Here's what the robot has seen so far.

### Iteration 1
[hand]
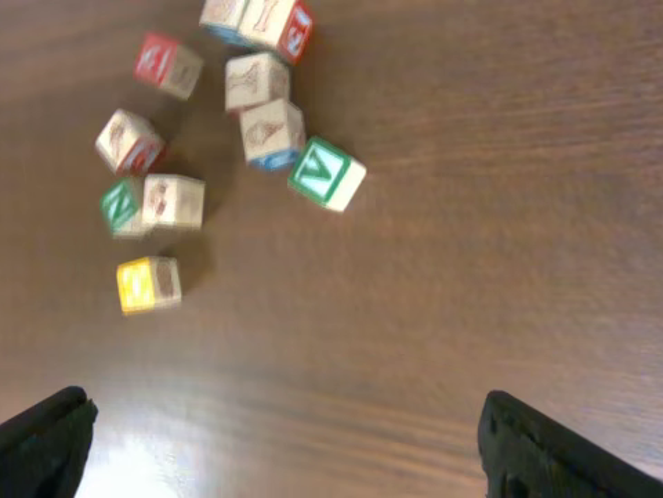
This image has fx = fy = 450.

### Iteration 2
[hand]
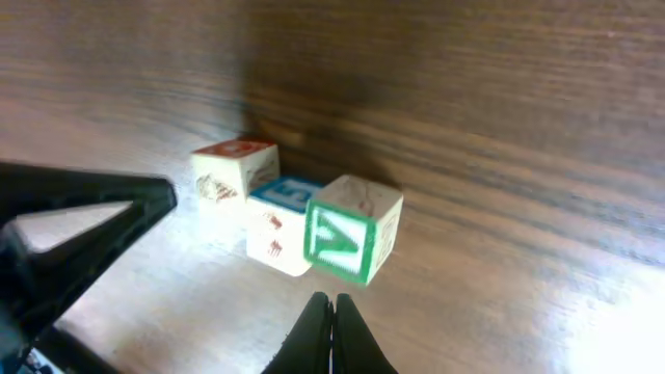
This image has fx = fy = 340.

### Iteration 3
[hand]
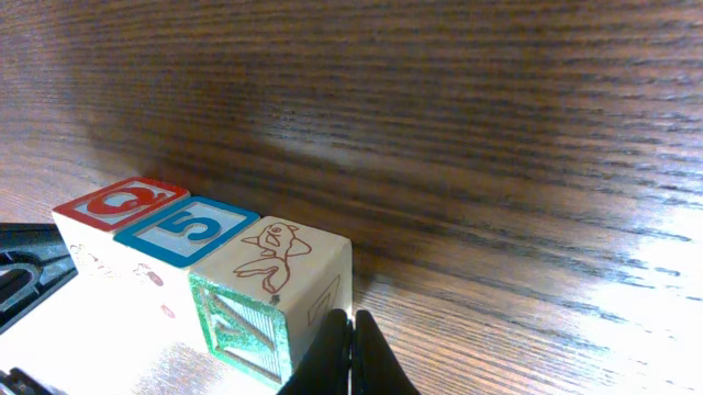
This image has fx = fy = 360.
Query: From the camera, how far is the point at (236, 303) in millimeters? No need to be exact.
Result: 81
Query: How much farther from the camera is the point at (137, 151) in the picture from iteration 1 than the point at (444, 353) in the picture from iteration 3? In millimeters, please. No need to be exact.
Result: 210
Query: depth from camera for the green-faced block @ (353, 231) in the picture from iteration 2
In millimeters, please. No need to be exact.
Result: 124
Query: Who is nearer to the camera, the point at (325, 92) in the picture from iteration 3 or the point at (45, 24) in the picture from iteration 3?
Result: point at (325, 92) in the picture from iteration 3
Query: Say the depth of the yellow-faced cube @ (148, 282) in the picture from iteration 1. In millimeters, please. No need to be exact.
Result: 293
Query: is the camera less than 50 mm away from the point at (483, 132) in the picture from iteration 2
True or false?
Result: false
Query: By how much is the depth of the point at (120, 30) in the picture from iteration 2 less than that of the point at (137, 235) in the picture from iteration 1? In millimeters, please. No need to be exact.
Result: 132
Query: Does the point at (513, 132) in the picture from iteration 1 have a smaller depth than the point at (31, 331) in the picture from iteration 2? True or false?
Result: false
